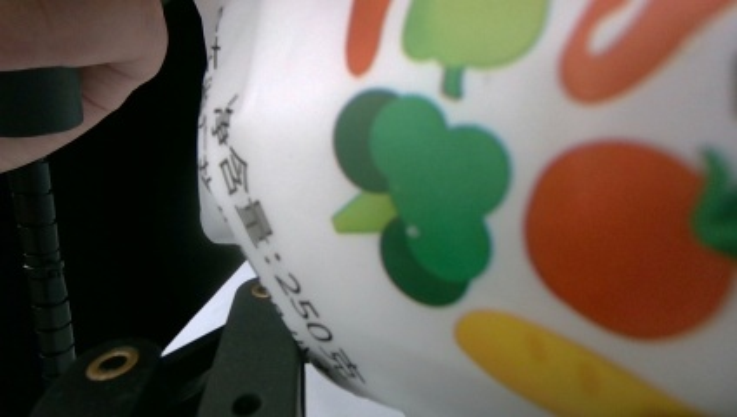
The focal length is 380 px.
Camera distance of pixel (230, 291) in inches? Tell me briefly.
It's 14.7 inches away.
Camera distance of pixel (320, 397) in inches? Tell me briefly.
It's 8.2 inches away.
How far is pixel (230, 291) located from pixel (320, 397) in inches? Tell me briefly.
About 7.9 inches, straight-line.
